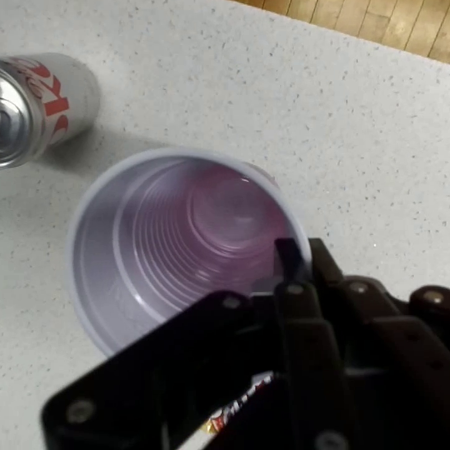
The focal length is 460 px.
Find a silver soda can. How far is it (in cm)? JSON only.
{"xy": [15, 104], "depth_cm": 22.9}
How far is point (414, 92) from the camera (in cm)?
30.7
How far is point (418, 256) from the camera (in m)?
0.35
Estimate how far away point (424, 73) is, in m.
0.30
